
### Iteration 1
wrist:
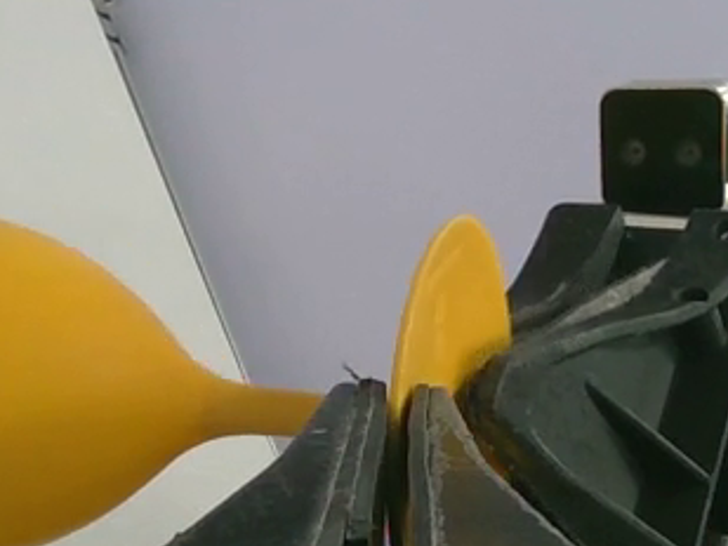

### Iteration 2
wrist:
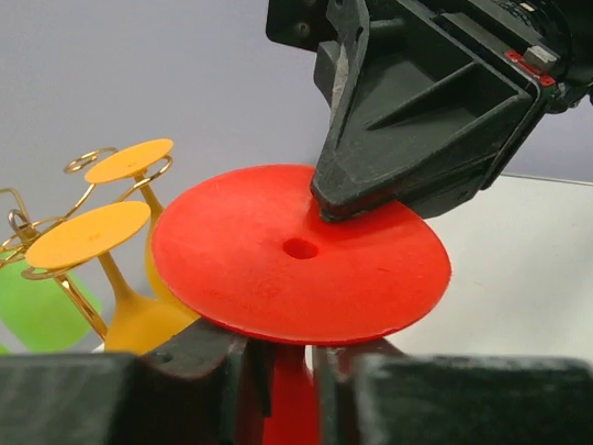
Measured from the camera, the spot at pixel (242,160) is 918 millimetres away.
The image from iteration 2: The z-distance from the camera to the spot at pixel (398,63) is 164 millimetres.
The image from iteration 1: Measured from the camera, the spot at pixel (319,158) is 957 millimetres away.
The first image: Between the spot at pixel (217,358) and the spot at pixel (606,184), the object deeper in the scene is the spot at pixel (217,358).
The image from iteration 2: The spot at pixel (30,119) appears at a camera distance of 619 millimetres.
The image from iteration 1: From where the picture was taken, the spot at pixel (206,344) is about 866 millimetres away.
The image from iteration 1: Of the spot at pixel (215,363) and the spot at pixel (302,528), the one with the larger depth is the spot at pixel (215,363).
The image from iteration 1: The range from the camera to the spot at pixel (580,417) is 193 millimetres.
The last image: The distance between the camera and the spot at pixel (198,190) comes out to 120 millimetres.
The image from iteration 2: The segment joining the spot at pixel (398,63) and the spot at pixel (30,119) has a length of 623 millimetres.
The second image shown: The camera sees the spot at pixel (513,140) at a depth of 151 millimetres.
